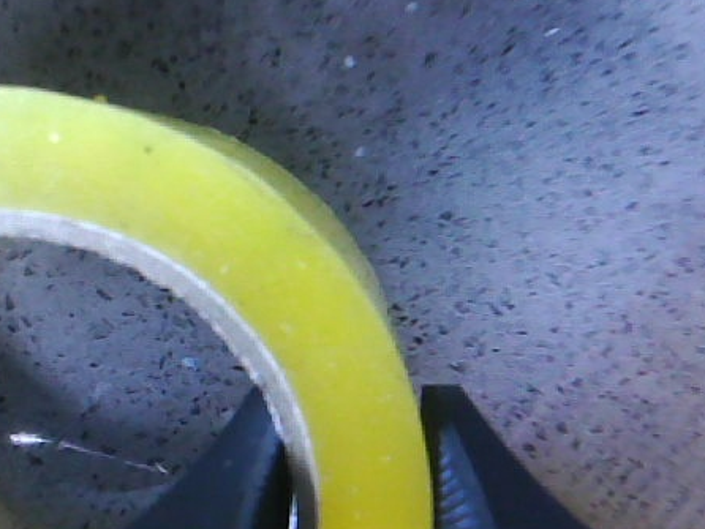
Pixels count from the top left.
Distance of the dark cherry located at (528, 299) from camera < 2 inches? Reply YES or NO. This image doesn't seem to have a dark cherry in it.
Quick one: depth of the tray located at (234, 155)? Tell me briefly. I can't tell, because I don't see any tray.
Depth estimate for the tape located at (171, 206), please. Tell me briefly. The depth at the tape located at (171, 206) is 3.4 inches.
